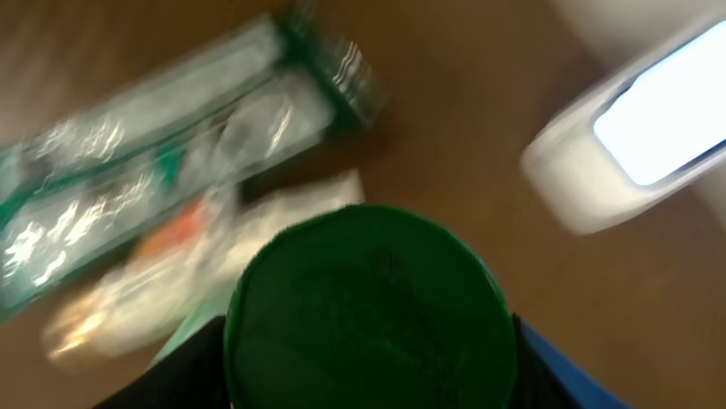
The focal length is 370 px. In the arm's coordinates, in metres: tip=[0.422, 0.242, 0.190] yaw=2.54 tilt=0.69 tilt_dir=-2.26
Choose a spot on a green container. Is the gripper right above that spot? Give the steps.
Green container: pixel (369, 319)
Spot straight below the gripper: (358, 338)
Error right in the picture ≈ 0.002 m
Error up in the picture ≈ 0.005 m
Picture right, in the arm's axes = (cos(yaw), sin(yaw)) = (cos(2.54), sin(2.54)) = (-0.824, 0.566)
Picture up, in the arm's axes = (-sin(yaw), cos(yaw)) = (-0.566, -0.824)
Move = error right × picture right + error up × picture up = 0.002 × (-0.824, 0.566) + 0.005 × (-0.566, -0.824) = (-0.004, -0.003) m
Goal = tip + move = (0.422, 0.242) + (-0.004, -0.003) = (0.418, 0.239) m
Distance to move = √((-0.004)² + (-0.003)²) = 0.005 m
Lined up (within 0.02 m)? 0.005 < 0.02, so yes
